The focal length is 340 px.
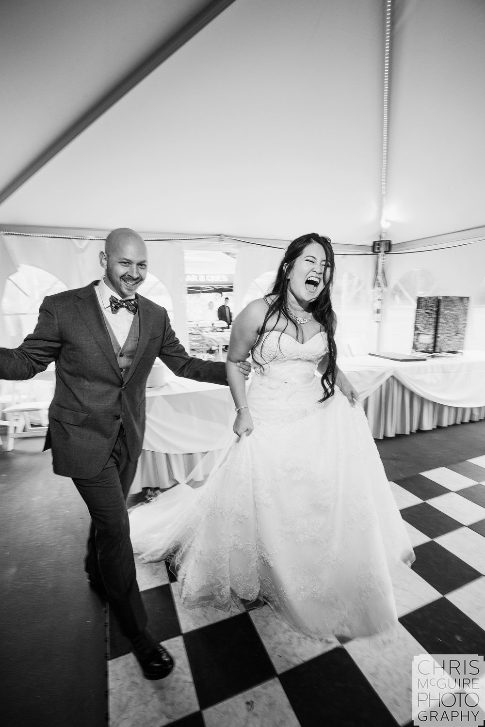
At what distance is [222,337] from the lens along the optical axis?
4.52 m

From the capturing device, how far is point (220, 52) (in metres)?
2.34

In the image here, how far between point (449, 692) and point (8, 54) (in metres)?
3.75

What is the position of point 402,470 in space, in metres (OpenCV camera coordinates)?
(1.57, 1.05, 3.31)

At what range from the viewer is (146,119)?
112 inches

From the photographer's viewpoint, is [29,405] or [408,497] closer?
[408,497]

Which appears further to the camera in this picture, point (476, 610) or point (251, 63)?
point (251, 63)

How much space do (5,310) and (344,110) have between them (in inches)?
178

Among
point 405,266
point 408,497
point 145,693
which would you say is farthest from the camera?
point 405,266

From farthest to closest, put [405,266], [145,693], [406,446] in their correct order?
[405,266] > [406,446] > [145,693]

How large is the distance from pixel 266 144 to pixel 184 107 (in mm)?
928

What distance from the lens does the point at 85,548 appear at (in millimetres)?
2293

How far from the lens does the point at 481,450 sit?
12.4 feet

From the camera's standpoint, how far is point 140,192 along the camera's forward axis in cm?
385

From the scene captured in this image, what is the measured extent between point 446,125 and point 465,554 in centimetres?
365

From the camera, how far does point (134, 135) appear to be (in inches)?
118

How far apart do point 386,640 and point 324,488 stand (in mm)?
731

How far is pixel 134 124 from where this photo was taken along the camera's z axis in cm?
288

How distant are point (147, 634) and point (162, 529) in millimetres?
823

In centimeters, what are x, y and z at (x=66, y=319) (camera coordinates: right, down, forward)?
(-71, -18, 135)

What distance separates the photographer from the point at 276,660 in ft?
4.85

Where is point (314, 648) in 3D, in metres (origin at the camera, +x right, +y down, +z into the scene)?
(0.33, 1.30, 1.54)

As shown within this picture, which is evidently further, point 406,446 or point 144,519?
point 406,446
